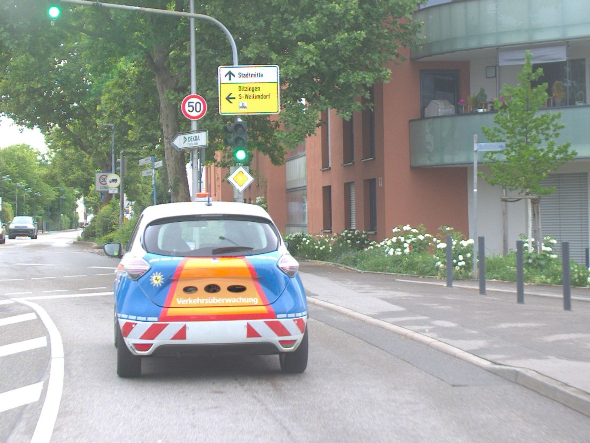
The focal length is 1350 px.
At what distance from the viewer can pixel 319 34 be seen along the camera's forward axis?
30861 mm

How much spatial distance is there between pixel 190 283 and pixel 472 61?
2659cm

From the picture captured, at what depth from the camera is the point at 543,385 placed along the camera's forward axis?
1096cm

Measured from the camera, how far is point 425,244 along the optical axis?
29.6 metres

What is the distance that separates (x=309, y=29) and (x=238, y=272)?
20224mm

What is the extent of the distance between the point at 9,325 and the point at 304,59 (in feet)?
48.0

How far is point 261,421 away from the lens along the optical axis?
9.74 meters

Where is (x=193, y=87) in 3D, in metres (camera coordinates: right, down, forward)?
(-2.78, -3.65, 36.99)

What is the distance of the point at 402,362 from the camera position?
13.0 m

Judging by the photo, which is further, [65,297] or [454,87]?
[454,87]

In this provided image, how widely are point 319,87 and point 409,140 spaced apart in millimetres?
5353

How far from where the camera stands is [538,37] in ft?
110

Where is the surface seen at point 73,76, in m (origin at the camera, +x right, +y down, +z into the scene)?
(-9.81, -6.41, 59.89)

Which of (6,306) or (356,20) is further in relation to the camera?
(356,20)

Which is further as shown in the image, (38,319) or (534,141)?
(534,141)

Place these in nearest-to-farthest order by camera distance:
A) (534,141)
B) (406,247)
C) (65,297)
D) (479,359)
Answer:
(479,359) < (65,297) < (534,141) < (406,247)

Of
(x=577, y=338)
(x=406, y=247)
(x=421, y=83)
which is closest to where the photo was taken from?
(x=577, y=338)

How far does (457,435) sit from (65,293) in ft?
51.6

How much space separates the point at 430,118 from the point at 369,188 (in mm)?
4690

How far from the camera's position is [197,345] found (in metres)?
11.2

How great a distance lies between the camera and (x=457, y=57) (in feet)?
118

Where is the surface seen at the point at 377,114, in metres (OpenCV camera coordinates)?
(2.39, -3.09, 39.36)

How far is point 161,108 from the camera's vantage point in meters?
39.5
